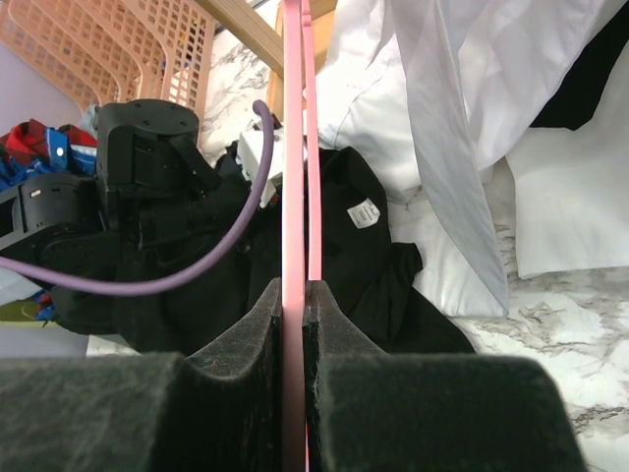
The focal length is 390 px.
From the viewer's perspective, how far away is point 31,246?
0.901 feet

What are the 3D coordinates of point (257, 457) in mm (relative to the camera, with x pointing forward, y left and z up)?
(65, 10, -37)

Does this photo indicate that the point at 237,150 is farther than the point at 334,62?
No

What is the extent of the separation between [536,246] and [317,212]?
0.624ft

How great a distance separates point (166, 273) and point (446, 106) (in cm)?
41.1

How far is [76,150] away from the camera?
570 millimetres

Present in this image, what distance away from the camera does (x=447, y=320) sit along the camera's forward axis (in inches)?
14.68

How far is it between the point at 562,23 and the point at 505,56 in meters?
0.059

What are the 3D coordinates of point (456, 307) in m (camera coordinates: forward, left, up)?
(0.370, -0.135, -0.067)

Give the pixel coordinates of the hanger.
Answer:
[292,147]

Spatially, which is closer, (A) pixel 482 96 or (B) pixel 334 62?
(A) pixel 482 96

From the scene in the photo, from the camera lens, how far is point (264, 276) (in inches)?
19.48

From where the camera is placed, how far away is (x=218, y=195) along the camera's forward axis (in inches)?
14.27

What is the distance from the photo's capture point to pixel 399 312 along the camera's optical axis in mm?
387

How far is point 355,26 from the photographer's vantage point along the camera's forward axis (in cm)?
49.2

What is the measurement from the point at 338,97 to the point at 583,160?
272mm

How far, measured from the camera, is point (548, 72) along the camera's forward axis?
232mm

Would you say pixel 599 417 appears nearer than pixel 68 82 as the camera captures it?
Yes
